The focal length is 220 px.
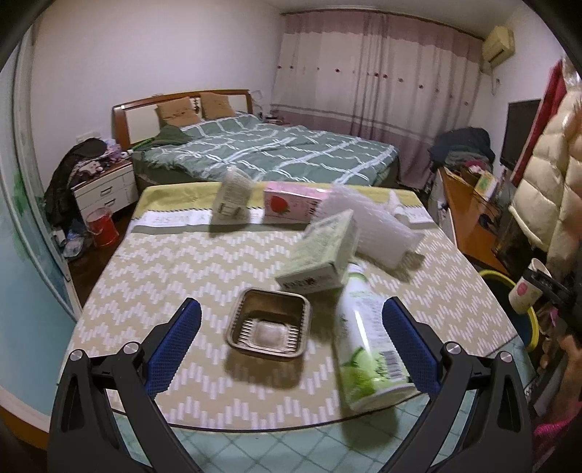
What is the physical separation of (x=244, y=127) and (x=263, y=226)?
89.56 inches

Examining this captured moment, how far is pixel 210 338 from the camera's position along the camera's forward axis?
0.640ft

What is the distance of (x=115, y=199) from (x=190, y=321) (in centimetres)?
198.2

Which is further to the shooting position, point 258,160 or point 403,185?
point 403,185

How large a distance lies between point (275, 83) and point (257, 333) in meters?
3.784

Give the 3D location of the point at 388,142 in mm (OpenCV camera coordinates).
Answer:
(1334, -1300, 2580)

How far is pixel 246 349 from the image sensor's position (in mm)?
169

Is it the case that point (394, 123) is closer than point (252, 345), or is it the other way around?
point (252, 345)

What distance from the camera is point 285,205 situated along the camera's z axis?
1.202ft

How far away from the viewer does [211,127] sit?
195.3cm

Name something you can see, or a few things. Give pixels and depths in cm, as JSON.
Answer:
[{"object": "brown plastic tray", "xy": [269, 324], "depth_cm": 21.7}, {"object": "white-green bottle", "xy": [367, 349], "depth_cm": 14.1}, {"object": "green carton", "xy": [320, 255], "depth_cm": 22.1}, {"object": "table", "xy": [153, 262], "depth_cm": 27.1}]

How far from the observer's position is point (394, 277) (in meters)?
0.282

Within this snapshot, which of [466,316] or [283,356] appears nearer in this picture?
[283,356]

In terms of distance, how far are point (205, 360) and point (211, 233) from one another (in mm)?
204

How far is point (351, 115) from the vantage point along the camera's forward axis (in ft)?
8.798

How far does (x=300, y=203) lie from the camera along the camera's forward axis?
35.9 centimetres

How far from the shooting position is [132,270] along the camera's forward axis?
25.3cm

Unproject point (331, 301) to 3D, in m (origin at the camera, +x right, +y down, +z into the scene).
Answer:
(0.049, 0.070, 0.245)
